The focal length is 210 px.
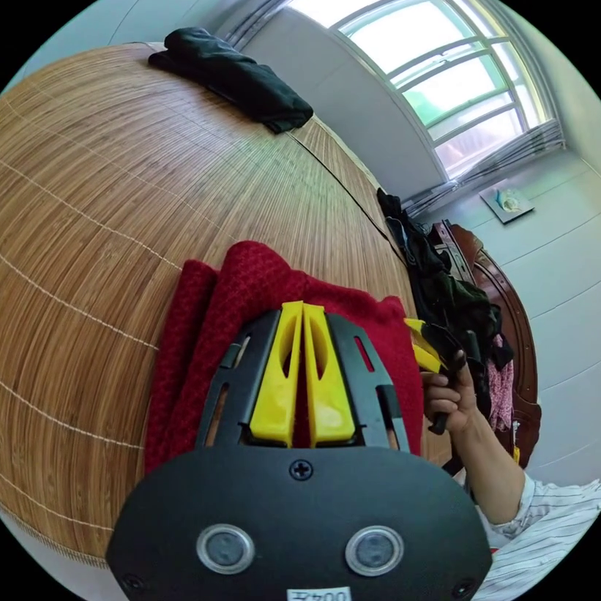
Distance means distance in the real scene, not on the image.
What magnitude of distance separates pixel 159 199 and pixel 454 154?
3468 mm

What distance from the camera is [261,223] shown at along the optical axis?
30.2cm

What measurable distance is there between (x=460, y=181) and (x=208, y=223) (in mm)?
3349

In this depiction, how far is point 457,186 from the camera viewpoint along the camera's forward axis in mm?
2113

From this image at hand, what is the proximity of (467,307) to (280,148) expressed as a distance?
103.0cm

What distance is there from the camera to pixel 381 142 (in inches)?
74.84

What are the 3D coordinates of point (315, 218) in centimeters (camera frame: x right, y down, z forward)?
(3.1, -17.9, 43.2)

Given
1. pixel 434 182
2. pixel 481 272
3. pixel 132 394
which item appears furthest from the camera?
pixel 434 182

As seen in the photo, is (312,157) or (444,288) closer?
(312,157)

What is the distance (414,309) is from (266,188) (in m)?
0.734

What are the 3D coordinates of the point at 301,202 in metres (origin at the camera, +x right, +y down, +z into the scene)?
(0.001, -0.211, 0.417)

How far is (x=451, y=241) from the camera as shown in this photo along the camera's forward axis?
2010 mm

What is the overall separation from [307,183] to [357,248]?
0.711 feet

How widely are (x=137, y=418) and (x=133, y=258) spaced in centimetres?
13.9

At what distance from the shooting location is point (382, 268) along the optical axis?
2.100ft

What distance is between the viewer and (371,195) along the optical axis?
104.6 centimetres

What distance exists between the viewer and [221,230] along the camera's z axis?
24.3 centimetres

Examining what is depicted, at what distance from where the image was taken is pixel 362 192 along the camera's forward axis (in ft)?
2.962

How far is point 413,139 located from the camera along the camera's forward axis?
181.3 centimetres

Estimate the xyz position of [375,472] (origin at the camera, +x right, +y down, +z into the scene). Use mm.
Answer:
(21, 48, 43)

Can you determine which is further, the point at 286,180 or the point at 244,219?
the point at 286,180

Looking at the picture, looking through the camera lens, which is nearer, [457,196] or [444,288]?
[444,288]

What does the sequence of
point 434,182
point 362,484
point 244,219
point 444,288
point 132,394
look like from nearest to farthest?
point 362,484 → point 132,394 → point 244,219 → point 444,288 → point 434,182
